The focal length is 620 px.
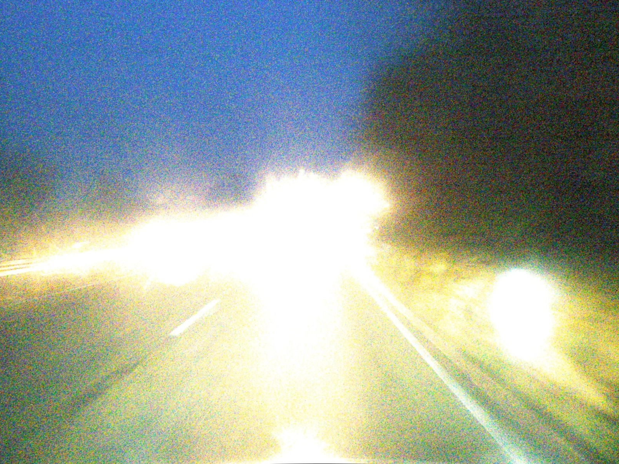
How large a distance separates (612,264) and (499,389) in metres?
2.27

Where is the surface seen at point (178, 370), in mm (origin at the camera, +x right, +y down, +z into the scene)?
(-1382, 1394, 6640)

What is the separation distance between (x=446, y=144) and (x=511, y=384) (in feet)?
46.0

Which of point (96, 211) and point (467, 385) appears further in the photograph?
point (96, 211)

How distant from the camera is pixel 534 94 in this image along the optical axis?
13219 mm

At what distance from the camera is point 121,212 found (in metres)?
24.7

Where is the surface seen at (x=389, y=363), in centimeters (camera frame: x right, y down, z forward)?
(91, 143, 715)

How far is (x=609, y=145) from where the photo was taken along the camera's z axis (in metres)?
10.1

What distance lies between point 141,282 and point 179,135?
580 centimetres

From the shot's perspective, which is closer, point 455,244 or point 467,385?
point 467,385

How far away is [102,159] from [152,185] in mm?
2104

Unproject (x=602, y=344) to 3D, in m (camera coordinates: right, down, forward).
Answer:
(2.91, 1.07, 6.16)

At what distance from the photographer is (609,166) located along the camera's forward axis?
11159 millimetres

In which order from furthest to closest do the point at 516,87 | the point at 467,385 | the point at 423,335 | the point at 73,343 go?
1. the point at 516,87
2. the point at 423,335
3. the point at 73,343
4. the point at 467,385

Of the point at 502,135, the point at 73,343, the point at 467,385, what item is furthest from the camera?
the point at 502,135

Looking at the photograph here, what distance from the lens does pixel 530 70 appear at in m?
13.8

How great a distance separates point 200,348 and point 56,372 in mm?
1812

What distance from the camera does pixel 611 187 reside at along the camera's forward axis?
10.7m

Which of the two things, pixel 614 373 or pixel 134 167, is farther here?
pixel 134 167

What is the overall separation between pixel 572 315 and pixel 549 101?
7.30 meters

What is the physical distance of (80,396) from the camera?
18.9ft

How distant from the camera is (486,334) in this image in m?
7.85

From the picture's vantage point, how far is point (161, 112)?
24.7 meters
